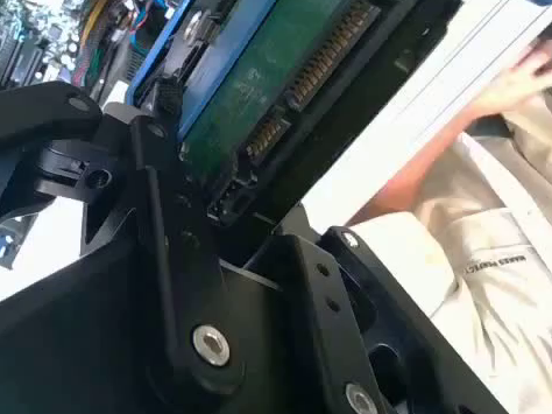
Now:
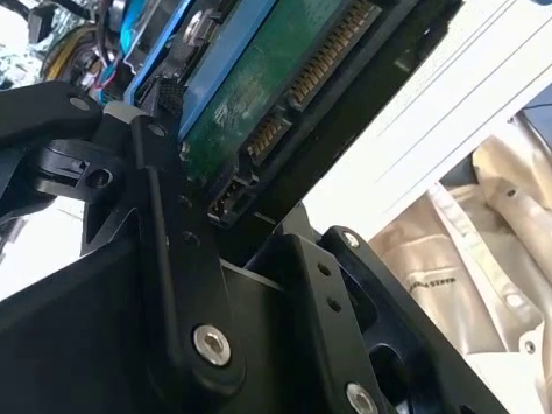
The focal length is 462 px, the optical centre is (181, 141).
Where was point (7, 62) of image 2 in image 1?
[44, 21]
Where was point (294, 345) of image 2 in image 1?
on the gripper
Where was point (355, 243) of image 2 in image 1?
on the gripper
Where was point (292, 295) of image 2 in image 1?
on the gripper
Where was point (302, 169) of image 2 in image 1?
on the gripper
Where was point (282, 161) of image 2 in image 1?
on the gripper
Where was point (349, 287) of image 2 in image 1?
on the gripper
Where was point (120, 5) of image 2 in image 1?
out of view
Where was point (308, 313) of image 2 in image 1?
on the gripper
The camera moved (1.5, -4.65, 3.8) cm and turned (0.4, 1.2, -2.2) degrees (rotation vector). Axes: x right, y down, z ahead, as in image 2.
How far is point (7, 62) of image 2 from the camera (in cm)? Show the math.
In image 1: (44, 21)
Lens distortion: small
Without the rotation = (44, 21) rotated by (-0.4, -1.2, 2.2) degrees = (38, 18)
Shift in y = 18 − 62 = -44 px
Pixels from centre = 18 − 141 = -123 px
Depth = (focal length × move down − pixels from centre × move ahead) ÷ shift = (462 × (-4.65) − (-123) × 3.8) ÷ (-44) = (-2148.3 − (-467.4)) ÷ (-44) = -1680.9 ÷ (-44) = 38.2 cm
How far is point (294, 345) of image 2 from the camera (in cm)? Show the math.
In image 1: it moves with the camera, so can't triangulate
Depth ≈ 8.0 cm
